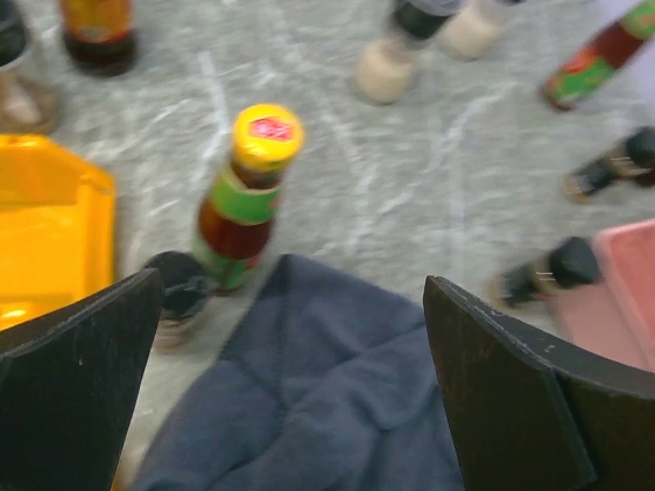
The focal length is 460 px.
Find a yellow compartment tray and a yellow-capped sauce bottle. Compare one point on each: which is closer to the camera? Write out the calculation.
Yellow compartment tray: pixel (26, 209), depth ≈ 34.6 cm
Yellow-capped sauce bottle: pixel (240, 202), depth ≈ 24.1 cm
Compare the depths: 24.1 < 34.6
Closer: yellow-capped sauce bottle
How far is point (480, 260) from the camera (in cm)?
45.9
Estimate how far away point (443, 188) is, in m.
0.484
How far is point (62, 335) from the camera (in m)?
0.091
